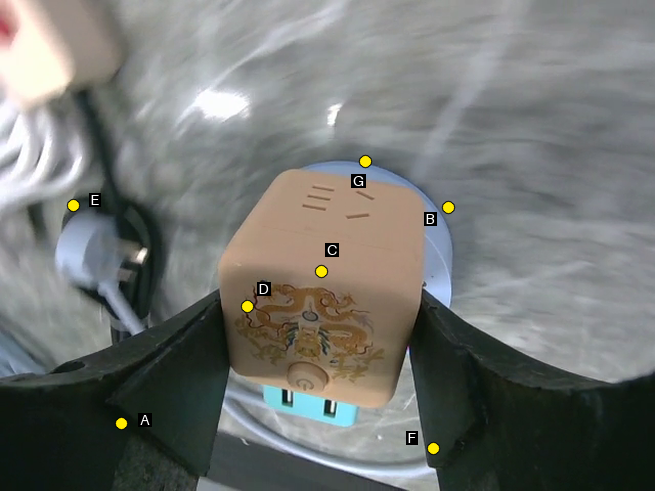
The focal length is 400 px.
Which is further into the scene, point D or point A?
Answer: Point D is farther.
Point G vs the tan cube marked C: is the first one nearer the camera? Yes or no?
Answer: no
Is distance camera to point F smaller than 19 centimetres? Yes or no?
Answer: yes
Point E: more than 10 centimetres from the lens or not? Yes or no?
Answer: yes
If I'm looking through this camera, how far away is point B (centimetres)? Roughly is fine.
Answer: The depth is 18 centimetres.
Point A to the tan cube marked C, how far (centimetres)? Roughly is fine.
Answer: About 5 centimetres.
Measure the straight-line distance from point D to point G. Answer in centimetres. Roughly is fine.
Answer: Somewhere around 9 centimetres.
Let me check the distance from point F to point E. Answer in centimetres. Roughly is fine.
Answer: Roughly 23 centimetres in a straight line.
